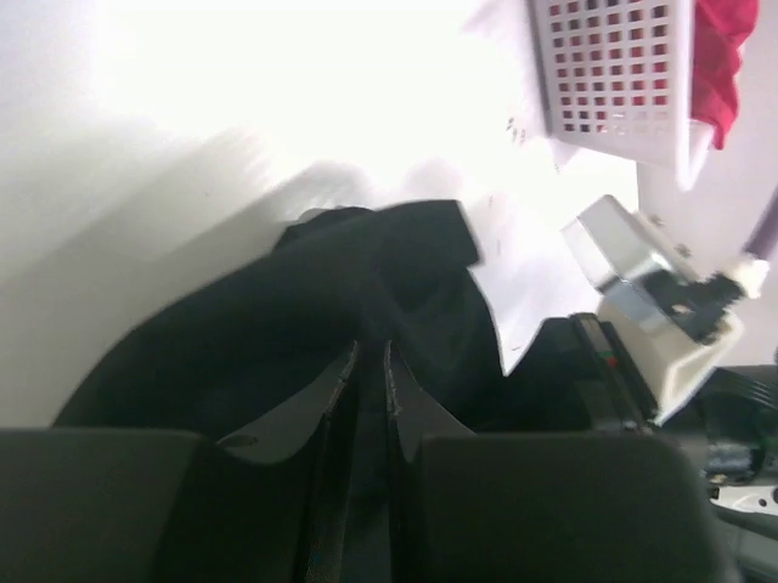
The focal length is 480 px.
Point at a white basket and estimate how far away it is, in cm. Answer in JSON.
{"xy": [616, 55], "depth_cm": 30.7}
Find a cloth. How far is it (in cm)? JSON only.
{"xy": [725, 23], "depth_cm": 40.7}
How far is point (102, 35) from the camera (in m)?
0.141
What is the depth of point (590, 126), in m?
0.354
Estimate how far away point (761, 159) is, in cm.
56.2
